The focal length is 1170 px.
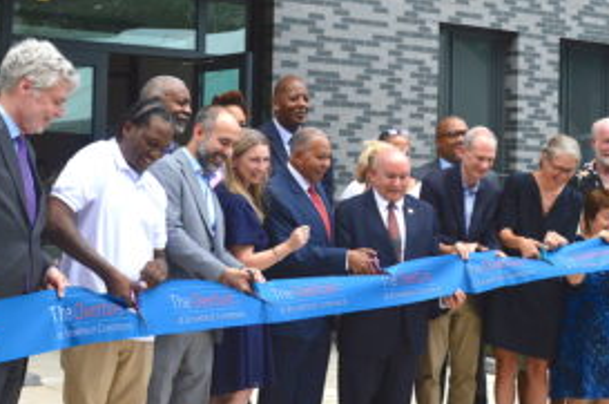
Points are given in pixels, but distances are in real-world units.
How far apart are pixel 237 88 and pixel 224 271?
20.9 feet

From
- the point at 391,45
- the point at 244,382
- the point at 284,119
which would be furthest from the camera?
the point at 391,45

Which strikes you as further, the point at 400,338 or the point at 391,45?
the point at 391,45

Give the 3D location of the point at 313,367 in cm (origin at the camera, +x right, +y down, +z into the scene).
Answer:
(5, 91, 651)

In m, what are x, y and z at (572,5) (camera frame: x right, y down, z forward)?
(3.52, -2.58, 15.19)

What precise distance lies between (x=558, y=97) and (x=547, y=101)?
1.43ft

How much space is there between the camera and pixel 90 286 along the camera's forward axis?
5.45 metres

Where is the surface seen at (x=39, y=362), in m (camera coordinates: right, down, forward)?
(-2.37, 1.43, 10.62)

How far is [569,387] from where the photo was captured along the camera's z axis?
712 centimetres

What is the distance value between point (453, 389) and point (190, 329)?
2.36 meters

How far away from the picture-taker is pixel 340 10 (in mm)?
12954

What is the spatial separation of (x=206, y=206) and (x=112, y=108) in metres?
6.21

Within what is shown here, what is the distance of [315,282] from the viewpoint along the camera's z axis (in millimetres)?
6227

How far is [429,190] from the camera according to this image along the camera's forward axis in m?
7.46

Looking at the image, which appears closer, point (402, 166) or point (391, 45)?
point (402, 166)

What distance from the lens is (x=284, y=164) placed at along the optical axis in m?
6.71

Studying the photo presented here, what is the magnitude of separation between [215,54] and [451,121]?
4.70m

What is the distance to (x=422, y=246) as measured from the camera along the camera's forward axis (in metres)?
6.83

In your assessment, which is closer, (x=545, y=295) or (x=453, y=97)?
(x=545, y=295)

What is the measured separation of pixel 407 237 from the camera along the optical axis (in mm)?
6764

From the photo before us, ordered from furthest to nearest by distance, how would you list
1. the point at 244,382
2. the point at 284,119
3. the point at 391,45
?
the point at 391,45 > the point at 284,119 > the point at 244,382

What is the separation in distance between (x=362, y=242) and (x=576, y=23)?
9.57m

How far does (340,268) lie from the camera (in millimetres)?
6430
